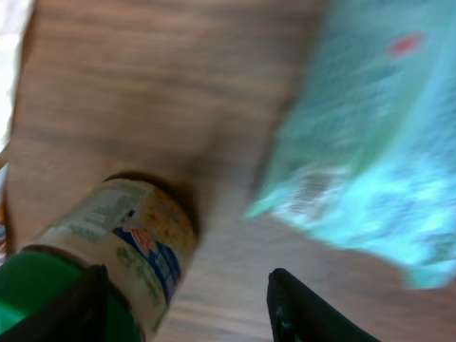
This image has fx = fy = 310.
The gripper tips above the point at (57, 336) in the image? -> Yes
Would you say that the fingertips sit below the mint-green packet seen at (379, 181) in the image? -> Yes
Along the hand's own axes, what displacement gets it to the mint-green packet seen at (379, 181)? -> Right 7.8 centimeters, up 1.4 centimeters and forward 4.1 centimeters
